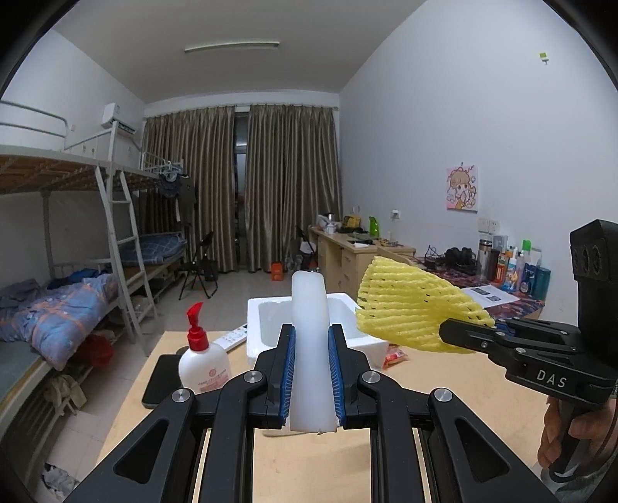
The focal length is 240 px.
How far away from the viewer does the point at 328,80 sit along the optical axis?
2.807 metres

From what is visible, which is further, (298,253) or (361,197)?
(298,253)

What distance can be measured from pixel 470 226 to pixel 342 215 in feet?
8.393

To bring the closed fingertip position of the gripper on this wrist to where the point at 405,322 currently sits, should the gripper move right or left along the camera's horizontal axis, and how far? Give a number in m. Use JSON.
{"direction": "right", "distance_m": 0.063}

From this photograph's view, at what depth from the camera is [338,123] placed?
3424 millimetres

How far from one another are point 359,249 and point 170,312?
1.989 m

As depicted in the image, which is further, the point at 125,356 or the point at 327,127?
the point at 327,127

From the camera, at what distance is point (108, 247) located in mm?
2253

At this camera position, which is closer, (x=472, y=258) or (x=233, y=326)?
(x=472, y=258)

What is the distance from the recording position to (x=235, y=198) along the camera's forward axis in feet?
11.608

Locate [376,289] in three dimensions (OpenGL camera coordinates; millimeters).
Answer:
(45, -14, -156)

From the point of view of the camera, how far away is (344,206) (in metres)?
3.577

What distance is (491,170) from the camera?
0.992 meters

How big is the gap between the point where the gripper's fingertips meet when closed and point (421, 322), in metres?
0.077

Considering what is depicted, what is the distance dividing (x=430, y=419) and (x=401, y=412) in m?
0.013

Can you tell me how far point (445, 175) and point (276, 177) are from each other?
102.57 inches

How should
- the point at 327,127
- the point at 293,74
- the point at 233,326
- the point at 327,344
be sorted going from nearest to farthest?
the point at 327,344 → the point at 233,326 → the point at 293,74 → the point at 327,127

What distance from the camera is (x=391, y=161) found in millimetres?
2106

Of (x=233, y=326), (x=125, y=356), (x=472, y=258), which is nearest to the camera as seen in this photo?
(x=472, y=258)

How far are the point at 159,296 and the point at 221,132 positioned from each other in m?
2.573

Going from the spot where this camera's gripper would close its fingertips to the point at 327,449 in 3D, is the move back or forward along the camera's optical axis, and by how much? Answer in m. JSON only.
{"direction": "forward", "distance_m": 0.134}

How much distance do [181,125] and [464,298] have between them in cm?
419.6

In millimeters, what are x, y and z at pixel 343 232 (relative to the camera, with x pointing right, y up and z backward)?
(401, 442, -2816)

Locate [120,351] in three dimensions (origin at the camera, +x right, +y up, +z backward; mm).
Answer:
(-1509, -655, -1358)

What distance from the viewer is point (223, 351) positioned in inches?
11.56

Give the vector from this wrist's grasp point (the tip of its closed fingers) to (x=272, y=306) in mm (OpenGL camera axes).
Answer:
(-64, -27, -264)

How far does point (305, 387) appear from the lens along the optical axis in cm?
10.6
